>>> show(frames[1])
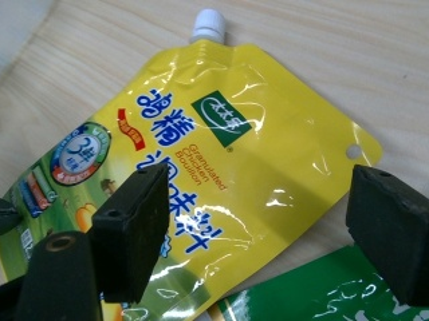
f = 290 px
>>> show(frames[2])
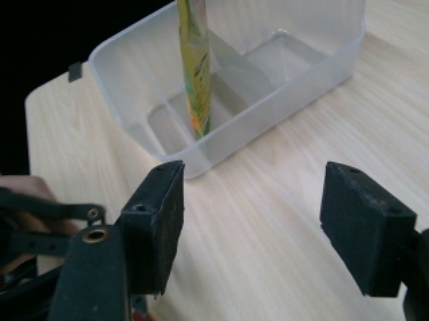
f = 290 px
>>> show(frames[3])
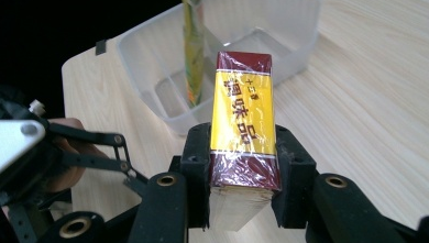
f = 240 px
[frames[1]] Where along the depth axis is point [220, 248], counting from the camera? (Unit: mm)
Point [220, 248] sits about 140 millimetres away.
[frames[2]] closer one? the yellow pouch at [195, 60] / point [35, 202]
Point [35, 202].
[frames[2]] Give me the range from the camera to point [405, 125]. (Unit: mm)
The depth is 248 millimetres.
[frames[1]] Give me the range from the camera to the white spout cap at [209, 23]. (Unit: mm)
About 178 millimetres.
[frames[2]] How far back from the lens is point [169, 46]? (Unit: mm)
Point [169, 46] sits about 320 millimetres away.
